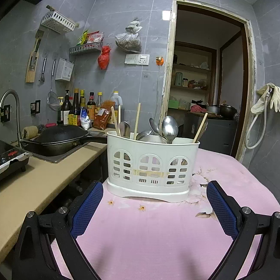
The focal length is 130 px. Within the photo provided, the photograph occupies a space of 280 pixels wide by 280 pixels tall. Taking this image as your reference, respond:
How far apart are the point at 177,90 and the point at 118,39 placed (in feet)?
5.184

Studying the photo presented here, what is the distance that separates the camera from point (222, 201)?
0.070 metres

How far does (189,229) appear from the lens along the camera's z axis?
17.6cm

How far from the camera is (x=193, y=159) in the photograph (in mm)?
241

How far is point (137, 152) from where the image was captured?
235 mm

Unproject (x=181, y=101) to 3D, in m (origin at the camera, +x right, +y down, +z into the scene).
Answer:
(0.688, -0.649, 2.093)

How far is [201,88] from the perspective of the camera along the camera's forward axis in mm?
1945

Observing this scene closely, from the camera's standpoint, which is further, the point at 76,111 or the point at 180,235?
the point at 76,111

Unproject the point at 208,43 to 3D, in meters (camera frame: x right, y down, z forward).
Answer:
(1.118, -1.693, 1.582)

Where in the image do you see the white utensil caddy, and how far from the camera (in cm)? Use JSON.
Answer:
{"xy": [153, 168], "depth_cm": 23.7}

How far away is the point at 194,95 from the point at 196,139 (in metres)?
2.097

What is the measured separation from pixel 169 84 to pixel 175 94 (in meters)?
1.312

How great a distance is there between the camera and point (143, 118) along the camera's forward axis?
0.937 meters

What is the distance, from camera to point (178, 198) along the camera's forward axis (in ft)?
0.821

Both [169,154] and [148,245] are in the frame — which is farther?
[169,154]

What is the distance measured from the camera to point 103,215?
8.07 inches

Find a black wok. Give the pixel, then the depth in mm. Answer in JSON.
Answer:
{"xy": [60, 140], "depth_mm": 483}

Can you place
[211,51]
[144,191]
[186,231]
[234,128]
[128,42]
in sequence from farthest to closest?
[211,51] → [234,128] → [128,42] → [144,191] → [186,231]

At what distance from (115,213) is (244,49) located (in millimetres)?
1478
